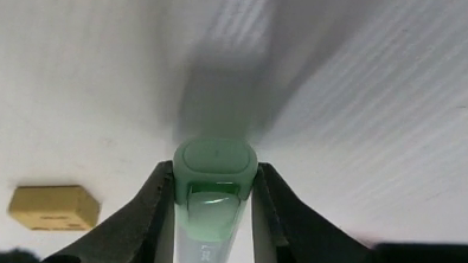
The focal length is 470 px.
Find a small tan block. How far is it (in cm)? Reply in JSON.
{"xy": [61, 207], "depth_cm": 19.4}
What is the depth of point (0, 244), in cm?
27.6
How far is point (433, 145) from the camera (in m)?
0.150
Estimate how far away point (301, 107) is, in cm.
14.0
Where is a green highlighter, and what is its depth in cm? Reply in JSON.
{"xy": [212, 168], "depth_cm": 12.9}
